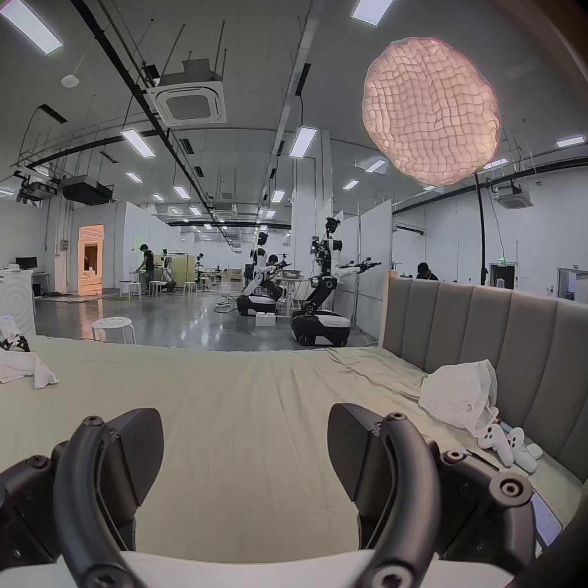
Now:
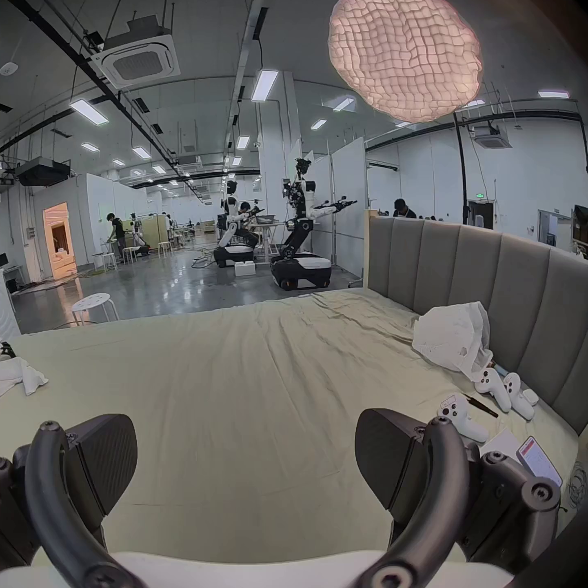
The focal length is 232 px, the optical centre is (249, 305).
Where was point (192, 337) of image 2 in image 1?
[206, 372]
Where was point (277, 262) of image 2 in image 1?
[297, 317]
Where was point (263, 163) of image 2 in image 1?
[295, 218]
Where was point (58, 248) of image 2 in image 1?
[88, 267]
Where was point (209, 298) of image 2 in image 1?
[226, 343]
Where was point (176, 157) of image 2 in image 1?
[213, 202]
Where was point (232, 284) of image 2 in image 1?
[251, 333]
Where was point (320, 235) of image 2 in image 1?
[343, 295]
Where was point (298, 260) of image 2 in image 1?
[319, 317]
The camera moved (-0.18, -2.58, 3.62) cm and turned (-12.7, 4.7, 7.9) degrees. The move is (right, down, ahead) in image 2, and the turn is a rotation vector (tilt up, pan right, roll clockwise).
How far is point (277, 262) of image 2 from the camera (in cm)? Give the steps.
Match in image 1: (297, 317)
Lens distortion: small
With the camera's turn undone = (297, 317) rotated by (12.7, -4.7, -7.9) degrees = (276, 260)
Parallax in y = 260 - 262 = -2 px, too small to triangulate
Depth by eye ≈ 260.1 cm
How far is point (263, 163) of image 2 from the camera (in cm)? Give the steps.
Match in image 1: (295, 218)
Lens distortion: too large to triangulate
Depth by eye ≈ 511.8 cm
